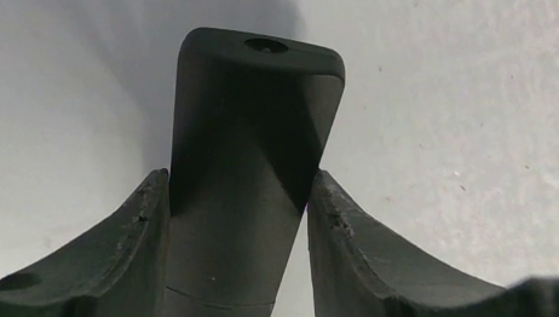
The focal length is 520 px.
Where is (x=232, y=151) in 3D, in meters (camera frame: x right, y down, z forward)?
(-0.011, -0.002, 0.126)

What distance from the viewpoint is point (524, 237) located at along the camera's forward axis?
17.7cm

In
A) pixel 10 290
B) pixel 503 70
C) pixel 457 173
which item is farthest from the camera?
pixel 457 173

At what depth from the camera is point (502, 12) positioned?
13.3 centimetres

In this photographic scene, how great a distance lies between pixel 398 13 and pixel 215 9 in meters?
0.05

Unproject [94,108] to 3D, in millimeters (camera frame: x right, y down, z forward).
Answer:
(-57, -15, 156)

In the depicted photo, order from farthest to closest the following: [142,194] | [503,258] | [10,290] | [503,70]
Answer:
[503,258] > [503,70] > [142,194] > [10,290]

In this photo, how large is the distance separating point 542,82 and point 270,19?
0.08 metres

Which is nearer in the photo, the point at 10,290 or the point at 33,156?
the point at 10,290

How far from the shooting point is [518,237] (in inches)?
6.97

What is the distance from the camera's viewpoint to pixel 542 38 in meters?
0.14

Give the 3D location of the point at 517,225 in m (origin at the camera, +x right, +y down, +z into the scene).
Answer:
(0.076, 0.021, 0.174)

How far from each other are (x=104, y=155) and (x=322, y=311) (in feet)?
0.30

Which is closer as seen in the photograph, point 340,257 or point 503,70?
point 340,257

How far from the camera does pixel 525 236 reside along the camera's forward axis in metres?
0.18

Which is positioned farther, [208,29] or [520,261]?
[520,261]

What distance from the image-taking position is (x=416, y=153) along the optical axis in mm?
159

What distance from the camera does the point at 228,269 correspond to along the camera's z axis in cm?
15.6

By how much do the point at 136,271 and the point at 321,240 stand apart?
43mm

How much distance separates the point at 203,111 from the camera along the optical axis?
0.12 meters

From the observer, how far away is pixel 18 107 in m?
0.16

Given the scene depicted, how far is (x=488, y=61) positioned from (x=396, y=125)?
30 millimetres

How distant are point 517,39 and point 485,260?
0.268 ft
